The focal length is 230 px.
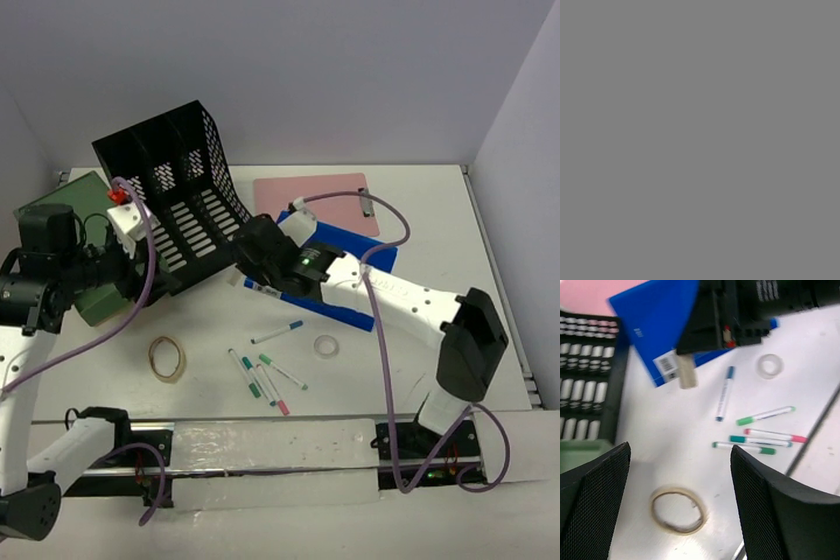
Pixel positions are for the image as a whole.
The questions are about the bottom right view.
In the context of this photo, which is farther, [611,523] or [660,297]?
[660,297]

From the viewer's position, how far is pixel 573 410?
1.436 ft

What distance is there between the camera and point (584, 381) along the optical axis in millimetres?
457

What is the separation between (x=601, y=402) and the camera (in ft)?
1.470

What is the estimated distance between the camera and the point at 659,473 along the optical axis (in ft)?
1.414

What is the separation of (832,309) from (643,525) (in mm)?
637

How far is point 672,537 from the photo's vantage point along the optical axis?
0.406 metres

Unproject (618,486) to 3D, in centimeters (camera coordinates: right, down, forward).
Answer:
(-4.6, 3.7, 12.6)

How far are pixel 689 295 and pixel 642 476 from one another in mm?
420

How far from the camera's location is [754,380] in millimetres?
496

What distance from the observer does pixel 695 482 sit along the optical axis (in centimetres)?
43.3

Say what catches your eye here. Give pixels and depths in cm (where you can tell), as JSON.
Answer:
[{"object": "eraser", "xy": [687, 376], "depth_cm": 29.4}, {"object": "tan tape ring", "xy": [678, 510]}]

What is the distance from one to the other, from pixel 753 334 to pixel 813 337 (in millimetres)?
387

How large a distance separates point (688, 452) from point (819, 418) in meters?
0.286

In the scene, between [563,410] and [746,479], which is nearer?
[746,479]

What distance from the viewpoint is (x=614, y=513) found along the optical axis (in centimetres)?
11.9

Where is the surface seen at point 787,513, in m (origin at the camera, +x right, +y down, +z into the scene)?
(0.025, 0.026, 0.065)

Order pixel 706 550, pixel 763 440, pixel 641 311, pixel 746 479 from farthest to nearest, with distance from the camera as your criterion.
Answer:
pixel 641 311
pixel 763 440
pixel 706 550
pixel 746 479
